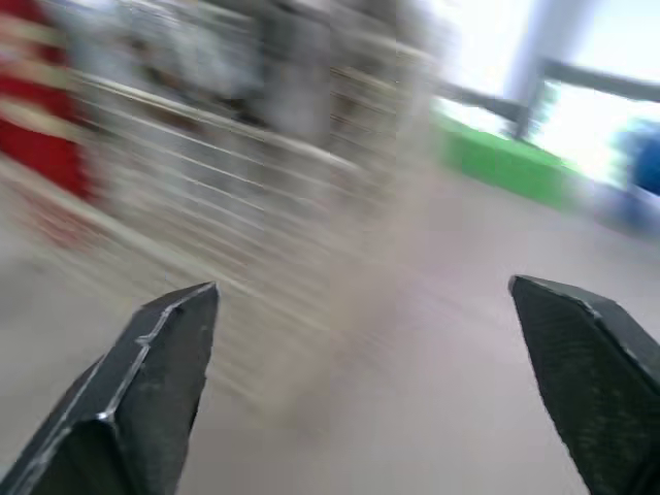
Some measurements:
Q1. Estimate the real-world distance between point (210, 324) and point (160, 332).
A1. Approximately 2.5 centimetres

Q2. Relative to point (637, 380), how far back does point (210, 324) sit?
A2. Approximately 3.3 centimetres

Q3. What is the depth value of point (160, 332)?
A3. Approximately 6.9 centimetres

